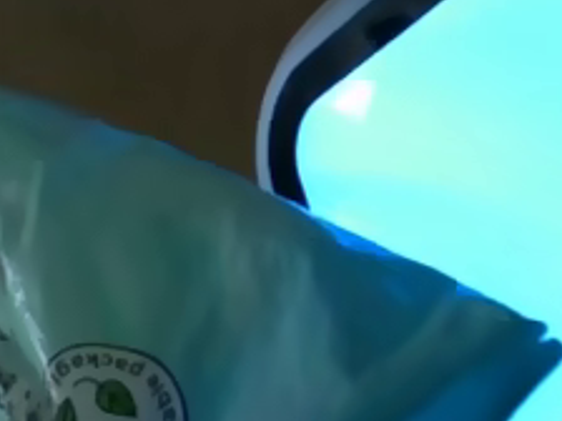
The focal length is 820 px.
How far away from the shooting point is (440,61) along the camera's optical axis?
0.118m

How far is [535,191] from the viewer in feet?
0.352

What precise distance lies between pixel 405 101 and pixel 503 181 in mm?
20

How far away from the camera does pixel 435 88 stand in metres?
0.119

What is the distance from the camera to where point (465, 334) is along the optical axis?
0.266 feet

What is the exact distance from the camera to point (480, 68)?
0.370ft

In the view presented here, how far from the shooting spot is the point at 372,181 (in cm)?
12.8

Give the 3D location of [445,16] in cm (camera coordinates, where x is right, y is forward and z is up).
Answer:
(2.1, 11.7, 2.6)

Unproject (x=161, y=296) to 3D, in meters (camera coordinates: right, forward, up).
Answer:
(-0.012, 0.081, -0.009)

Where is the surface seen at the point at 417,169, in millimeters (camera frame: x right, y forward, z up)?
(19, 122, 6)

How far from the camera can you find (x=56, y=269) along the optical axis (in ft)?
0.270

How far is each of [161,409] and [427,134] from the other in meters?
0.062

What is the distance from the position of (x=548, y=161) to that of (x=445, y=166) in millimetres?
15

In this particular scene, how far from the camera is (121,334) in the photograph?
0.258 ft

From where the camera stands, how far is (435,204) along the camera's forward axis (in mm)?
120

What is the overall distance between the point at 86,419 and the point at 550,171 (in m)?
0.064
